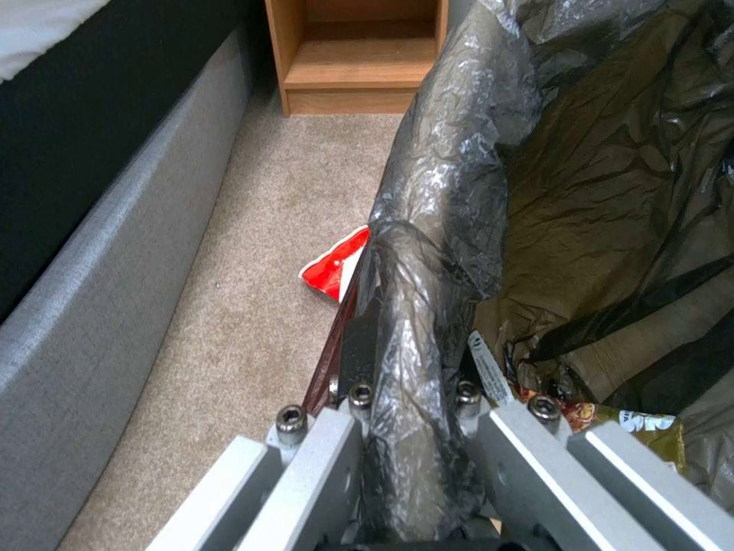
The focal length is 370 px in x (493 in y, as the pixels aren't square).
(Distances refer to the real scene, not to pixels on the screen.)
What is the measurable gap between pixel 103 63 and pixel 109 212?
5.26 inches

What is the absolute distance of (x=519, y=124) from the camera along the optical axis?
0.136 meters

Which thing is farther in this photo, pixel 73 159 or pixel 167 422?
pixel 167 422

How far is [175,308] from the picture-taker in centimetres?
58.4

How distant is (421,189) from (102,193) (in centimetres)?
47.7

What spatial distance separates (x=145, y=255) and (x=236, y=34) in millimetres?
439

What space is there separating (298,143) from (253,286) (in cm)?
32.6

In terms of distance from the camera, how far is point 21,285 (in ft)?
1.217

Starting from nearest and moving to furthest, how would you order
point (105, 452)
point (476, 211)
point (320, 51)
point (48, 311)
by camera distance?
point (476, 211)
point (48, 311)
point (105, 452)
point (320, 51)

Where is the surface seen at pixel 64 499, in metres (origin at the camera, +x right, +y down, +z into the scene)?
(-0.325, 0.180, 0.403)

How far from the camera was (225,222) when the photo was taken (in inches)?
28.35

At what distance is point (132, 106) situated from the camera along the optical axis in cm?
49.1

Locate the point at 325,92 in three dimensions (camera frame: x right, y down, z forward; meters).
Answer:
(-0.098, -0.341, 0.922)

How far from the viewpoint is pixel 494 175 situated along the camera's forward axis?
0.426 ft

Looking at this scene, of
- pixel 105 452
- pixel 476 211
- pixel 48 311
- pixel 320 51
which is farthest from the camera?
pixel 320 51

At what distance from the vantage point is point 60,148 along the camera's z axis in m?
0.401

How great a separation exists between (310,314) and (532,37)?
0.506 metres

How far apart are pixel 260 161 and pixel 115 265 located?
0.420 metres

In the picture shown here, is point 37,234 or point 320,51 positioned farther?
point 320,51

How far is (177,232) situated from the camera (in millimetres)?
563

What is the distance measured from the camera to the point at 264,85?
966mm

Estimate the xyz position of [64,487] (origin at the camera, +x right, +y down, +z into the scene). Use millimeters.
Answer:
(-324, 170, 401)

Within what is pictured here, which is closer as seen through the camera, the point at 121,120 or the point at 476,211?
the point at 476,211
